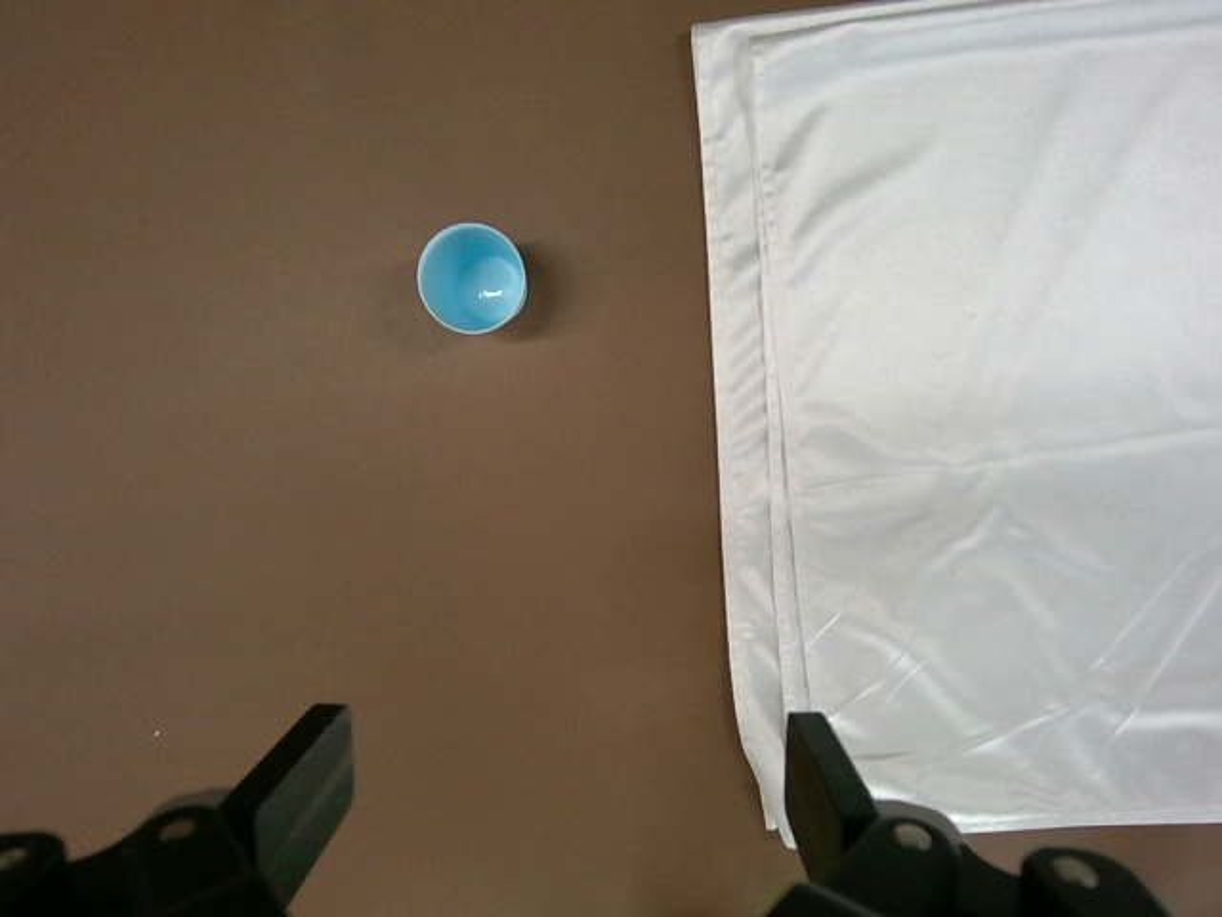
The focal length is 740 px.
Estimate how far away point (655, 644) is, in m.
0.638
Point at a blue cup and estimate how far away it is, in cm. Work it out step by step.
Location: (472, 272)
Opposite edges: (471, 224), (471, 333)
Apparent span = 333 - 224 = 109 px
Real span ≈ 8.2 cm
Distance from the camera = focal length * real span / apparent span = 740 * 8.2 / 109 = 55.7 cm
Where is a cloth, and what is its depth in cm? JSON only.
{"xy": [965, 214], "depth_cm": 58.4}
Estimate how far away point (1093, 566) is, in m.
0.623
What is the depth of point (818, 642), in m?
0.635
